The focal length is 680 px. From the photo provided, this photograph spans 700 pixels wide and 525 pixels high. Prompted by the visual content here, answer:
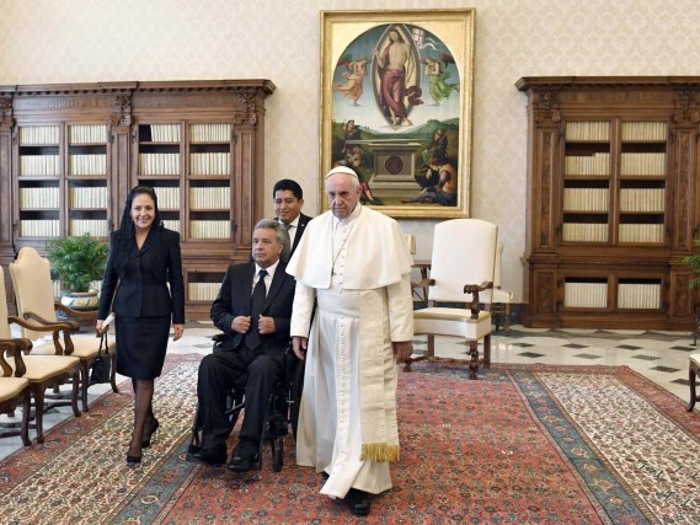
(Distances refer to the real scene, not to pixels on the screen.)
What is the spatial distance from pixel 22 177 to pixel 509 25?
6713 millimetres

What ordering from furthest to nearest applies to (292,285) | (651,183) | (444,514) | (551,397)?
(651,183) > (551,397) > (292,285) > (444,514)

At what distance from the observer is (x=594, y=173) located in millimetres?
8594

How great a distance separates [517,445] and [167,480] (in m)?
1.99

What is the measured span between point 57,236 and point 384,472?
7.24m

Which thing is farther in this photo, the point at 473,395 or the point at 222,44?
the point at 222,44

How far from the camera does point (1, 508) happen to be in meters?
3.05

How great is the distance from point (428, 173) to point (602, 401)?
4532 millimetres

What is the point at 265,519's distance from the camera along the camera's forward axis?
2.97 meters

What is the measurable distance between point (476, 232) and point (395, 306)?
11.3ft

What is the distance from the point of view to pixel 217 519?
298 cm

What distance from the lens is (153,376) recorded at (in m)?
3.73

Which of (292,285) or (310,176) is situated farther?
(310,176)

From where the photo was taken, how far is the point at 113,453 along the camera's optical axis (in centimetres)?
381

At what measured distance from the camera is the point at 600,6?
8.74 meters

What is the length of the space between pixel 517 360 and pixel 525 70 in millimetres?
4133

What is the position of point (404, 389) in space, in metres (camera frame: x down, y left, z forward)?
(1.01, -0.43, 5.43)

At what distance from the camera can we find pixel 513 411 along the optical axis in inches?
189

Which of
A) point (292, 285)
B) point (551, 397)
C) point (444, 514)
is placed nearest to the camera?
point (444, 514)

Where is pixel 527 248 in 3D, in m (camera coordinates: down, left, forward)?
(-0.17, -2.29, 8.83)

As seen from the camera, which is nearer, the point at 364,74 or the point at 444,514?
the point at 444,514

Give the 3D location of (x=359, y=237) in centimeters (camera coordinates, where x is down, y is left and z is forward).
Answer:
(-12, -5, 325)

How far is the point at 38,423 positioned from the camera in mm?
4007
